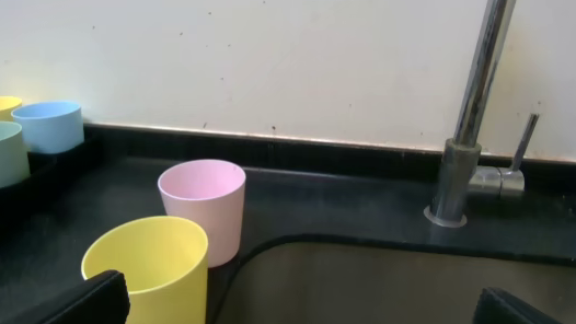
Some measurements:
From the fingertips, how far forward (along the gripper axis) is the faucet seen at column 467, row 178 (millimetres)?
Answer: 268 millimetres
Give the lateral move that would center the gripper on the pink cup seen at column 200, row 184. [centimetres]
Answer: 10.1 centimetres to the left
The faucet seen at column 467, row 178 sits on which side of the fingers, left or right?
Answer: right
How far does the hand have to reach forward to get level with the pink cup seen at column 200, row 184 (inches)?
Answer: 9.0 inches
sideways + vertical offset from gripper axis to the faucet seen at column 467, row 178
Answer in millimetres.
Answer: 173 millimetres to the right, 111 millimetres down
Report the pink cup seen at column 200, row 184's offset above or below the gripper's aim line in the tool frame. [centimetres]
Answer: 9.7 centimetres down
